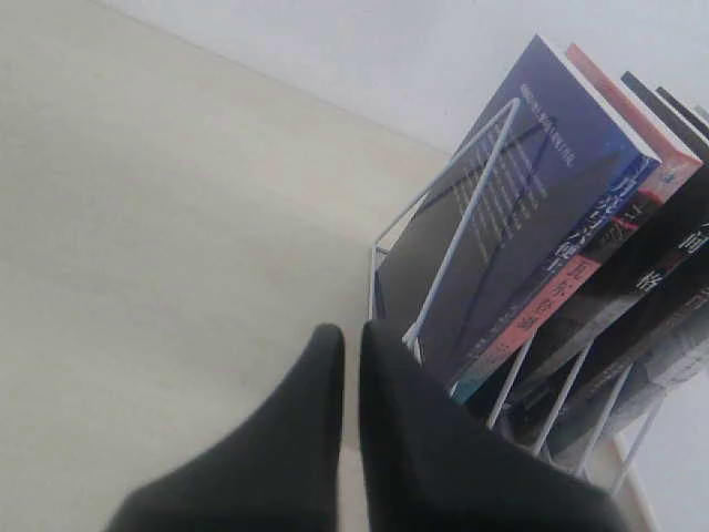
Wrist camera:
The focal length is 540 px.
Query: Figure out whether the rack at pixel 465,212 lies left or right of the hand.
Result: Right
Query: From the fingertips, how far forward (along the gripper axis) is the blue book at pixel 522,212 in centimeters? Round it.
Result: 17 cm
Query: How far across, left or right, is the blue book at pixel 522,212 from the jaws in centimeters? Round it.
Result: Right by 9 cm
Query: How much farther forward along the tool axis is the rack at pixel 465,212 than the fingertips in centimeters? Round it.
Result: 22 cm
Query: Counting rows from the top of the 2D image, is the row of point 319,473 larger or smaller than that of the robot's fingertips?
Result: Larger
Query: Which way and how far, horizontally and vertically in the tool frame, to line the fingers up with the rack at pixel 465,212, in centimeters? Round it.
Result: Right by 7 cm / down by 3 cm
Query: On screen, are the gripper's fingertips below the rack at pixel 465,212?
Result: Yes
